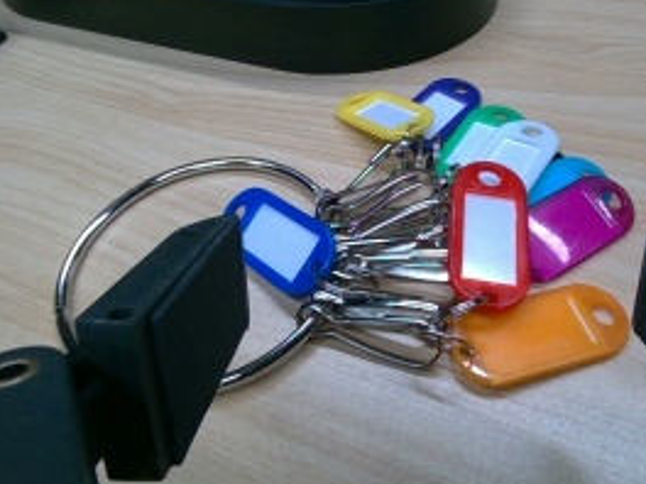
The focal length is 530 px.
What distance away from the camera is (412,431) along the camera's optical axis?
12.2cm

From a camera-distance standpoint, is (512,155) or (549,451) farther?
(512,155)

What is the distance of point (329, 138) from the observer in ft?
0.643

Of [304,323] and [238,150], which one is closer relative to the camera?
[304,323]

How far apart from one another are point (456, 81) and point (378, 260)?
9.4 cm

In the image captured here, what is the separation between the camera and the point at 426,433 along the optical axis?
12.1 cm

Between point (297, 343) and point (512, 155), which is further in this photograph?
point (512, 155)

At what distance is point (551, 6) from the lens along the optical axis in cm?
24.2

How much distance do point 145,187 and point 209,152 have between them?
0.026 meters

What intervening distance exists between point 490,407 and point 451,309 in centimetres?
2.5

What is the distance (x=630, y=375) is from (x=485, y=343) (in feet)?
0.118

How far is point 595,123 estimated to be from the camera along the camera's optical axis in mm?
182

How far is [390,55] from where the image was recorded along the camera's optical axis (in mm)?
216

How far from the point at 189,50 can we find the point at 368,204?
0.138 metres

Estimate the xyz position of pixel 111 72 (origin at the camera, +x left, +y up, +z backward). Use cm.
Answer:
(9.2, 7.5, -24.5)

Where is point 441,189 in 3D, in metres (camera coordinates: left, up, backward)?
(-0.035, 0.016, -0.154)

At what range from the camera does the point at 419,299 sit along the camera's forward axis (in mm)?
136

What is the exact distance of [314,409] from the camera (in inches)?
5.11

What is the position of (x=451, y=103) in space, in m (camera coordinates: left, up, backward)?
(-0.048, 0.051, -0.192)

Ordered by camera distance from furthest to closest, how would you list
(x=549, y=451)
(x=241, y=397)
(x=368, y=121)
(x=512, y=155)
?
(x=368, y=121), (x=512, y=155), (x=241, y=397), (x=549, y=451)

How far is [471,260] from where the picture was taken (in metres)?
0.132

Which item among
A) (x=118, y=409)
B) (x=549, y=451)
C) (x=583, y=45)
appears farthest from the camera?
(x=583, y=45)

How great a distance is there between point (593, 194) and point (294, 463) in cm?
11.1
